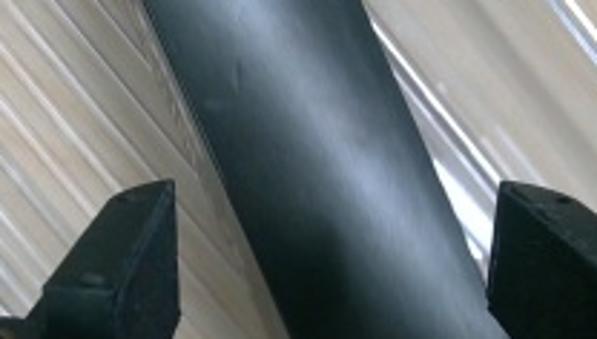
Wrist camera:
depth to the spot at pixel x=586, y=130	22.4 centimetres
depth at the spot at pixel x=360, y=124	14.3 centimetres
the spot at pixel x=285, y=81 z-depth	14.1 centimetres
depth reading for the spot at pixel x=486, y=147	21.6 centimetres
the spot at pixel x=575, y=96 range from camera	22.5 centimetres
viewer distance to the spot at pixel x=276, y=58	14.2 centimetres
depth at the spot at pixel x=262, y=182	13.9 centimetres
